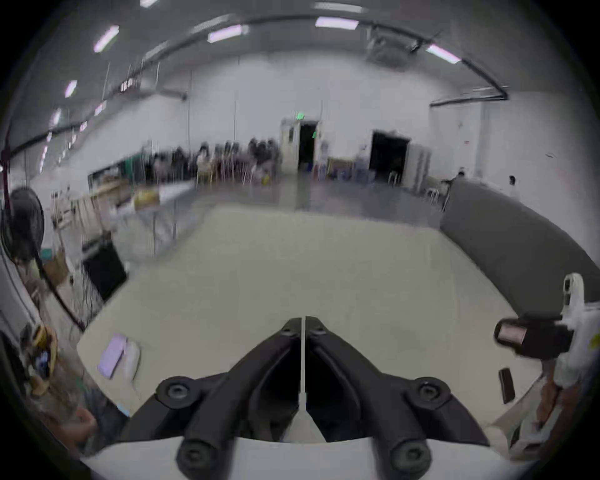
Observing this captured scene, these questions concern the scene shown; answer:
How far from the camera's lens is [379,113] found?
5197 mm

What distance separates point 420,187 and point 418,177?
38.8cm

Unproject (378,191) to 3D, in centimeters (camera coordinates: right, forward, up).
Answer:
(248.6, 516.2, 156.0)

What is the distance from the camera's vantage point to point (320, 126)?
19.021 feet

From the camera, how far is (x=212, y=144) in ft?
21.120

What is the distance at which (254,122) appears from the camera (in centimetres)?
593.7

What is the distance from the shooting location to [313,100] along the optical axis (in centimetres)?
532.0

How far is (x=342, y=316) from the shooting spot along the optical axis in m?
0.558

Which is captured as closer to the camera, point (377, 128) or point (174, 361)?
point (174, 361)

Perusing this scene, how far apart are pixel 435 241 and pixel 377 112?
6.648 metres

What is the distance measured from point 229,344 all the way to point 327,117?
7.225m

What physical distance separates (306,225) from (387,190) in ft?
18.057

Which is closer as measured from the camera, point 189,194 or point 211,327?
point 211,327

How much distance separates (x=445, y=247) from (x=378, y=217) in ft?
6.862

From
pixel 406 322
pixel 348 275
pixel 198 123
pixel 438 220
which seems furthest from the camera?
pixel 198 123

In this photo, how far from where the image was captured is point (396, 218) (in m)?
3.059

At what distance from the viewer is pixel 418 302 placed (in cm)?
59.8

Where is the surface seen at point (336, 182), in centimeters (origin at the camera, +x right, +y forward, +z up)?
(119.6, 565.2, 191.9)

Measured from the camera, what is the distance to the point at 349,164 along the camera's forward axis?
5960 millimetres

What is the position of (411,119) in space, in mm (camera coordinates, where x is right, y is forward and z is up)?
(4389, 5031, 4755)

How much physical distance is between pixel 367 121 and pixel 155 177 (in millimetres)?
8261

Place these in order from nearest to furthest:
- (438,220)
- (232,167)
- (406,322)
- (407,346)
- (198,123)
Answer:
1. (407,346)
2. (406,322)
3. (438,220)
4. (232,167)
5. (198,123)
